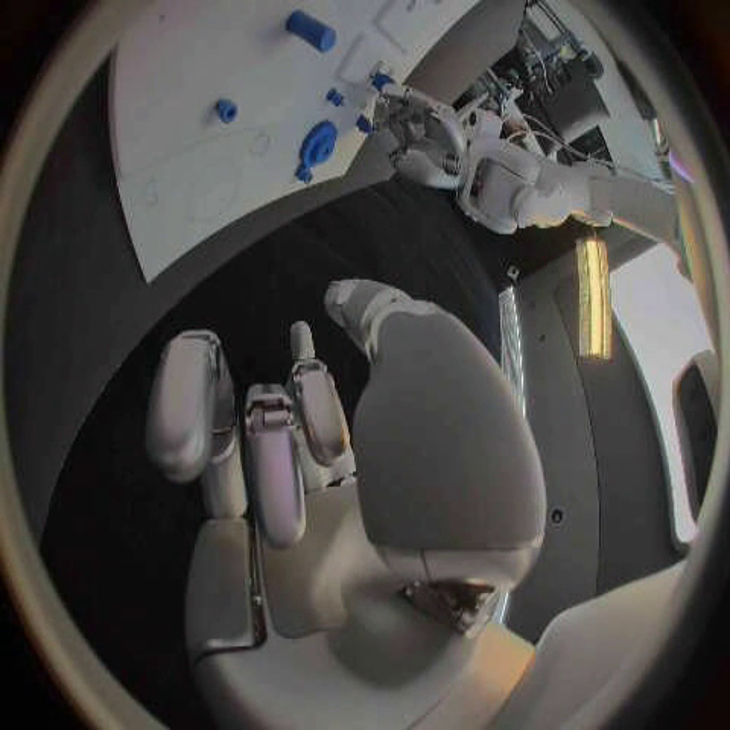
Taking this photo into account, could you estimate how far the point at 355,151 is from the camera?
0.31 meters

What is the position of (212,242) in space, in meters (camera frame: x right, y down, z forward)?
(-0.197, -0.131, 0.215)

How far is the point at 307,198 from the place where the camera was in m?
0.35

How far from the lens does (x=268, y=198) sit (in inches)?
9.32

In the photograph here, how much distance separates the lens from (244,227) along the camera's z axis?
0.825ft

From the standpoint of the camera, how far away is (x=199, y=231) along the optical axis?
0.17m

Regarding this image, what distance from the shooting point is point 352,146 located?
292 mm

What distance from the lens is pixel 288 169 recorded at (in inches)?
8.70

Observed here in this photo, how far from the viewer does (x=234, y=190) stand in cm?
17.3

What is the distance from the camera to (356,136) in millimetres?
273
